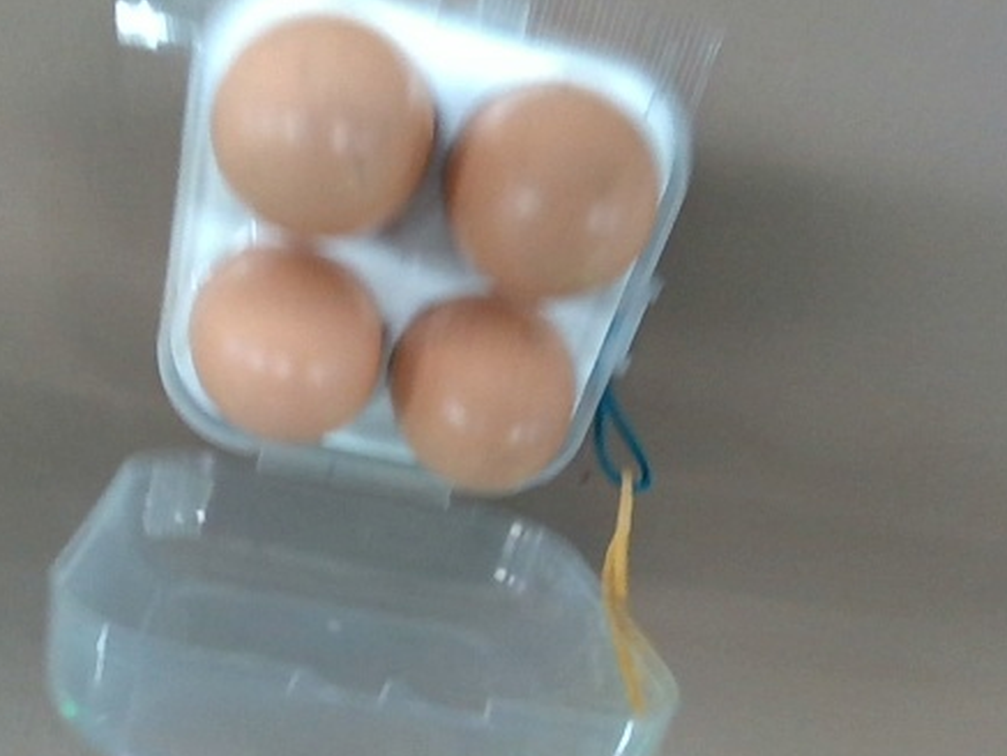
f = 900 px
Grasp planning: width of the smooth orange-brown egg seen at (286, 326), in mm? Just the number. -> 39
